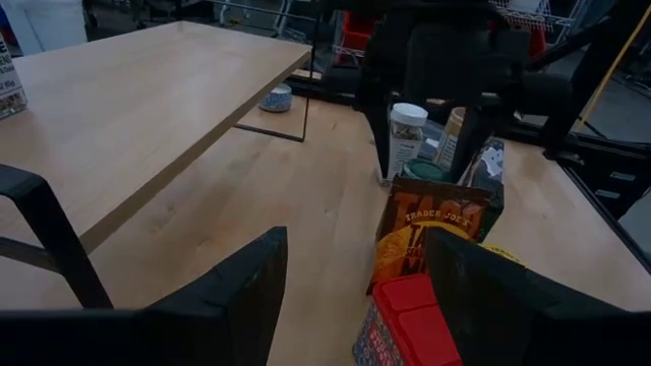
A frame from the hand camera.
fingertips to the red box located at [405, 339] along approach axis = 5.1 cm
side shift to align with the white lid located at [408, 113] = right: 8.8 cm
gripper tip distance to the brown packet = 16.2 cm
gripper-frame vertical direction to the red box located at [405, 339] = down
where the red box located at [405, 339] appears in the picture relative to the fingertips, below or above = below
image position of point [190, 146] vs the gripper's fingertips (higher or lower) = higher
